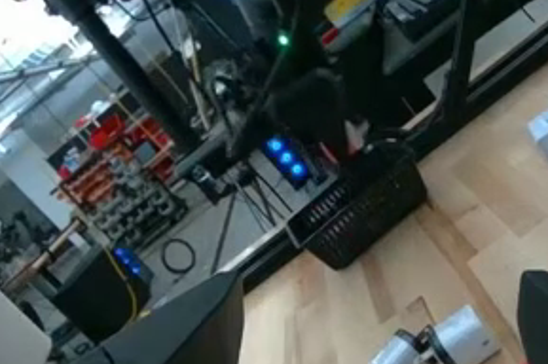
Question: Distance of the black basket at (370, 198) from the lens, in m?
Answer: Its depth is about 0.615 m.

